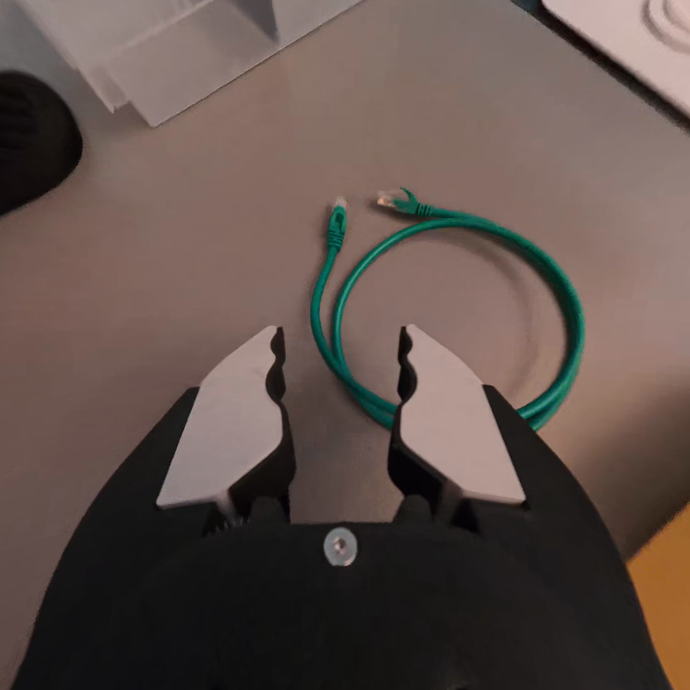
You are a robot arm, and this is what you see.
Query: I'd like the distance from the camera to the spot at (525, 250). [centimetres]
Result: That's 20 centimetres.
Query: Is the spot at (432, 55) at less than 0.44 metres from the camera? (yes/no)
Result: Yes
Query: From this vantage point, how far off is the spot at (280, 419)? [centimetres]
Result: I'd estimate 8 centimetres.
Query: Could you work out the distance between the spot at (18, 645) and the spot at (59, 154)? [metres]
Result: 0.32 metres or so.
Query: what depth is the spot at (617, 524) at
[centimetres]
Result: Roughly 16 centimetres.
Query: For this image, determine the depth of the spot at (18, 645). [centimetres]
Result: Roughly 15 centimetres from the viewpoint.
